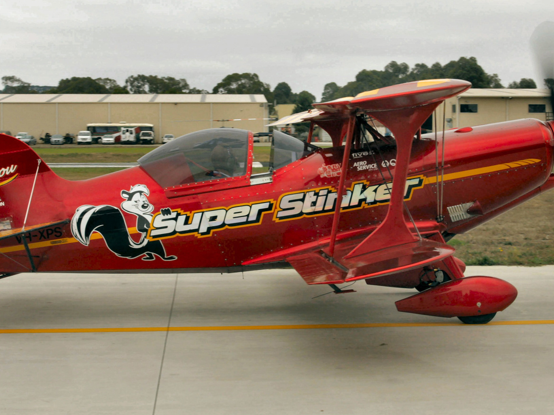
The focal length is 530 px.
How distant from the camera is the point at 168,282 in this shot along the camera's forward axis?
8076 mm

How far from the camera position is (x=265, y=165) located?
6.48 metres

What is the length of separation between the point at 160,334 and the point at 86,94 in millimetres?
58472

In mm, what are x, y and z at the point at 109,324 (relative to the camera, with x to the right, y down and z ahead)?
(-1992, 1397, 6231)

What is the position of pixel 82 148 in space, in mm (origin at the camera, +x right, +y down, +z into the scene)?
(-14975, -4512, 40057)

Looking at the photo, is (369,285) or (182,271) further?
(369,285)

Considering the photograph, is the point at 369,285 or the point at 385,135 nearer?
the point at 385,135

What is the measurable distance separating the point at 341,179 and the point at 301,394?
91.9 inches

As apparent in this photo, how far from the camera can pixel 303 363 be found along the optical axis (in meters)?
5.21

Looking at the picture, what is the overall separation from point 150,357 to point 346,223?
2663 mm

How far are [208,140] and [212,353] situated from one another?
245 cm

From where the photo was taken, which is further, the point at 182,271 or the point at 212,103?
the point at 212,103

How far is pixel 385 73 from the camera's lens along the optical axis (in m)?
6.36

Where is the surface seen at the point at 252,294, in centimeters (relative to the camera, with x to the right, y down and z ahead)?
(-35, 124, 749)

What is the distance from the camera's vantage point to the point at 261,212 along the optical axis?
6.11 metres

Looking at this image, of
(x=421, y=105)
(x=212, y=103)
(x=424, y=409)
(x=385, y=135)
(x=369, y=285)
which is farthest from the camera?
(x=212, y=103)

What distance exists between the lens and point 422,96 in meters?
5.14

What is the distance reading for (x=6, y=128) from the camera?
46.1m

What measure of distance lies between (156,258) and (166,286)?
1855mm

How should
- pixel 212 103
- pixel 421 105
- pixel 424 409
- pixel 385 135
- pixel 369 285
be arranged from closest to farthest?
pixel 424 409, pixel 421 105, pixel 385 135, pixel 369 285, pixel 212 103

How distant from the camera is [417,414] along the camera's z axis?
4.21 meters

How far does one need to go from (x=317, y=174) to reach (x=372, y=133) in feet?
2.76

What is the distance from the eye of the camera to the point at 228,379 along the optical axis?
4.83m
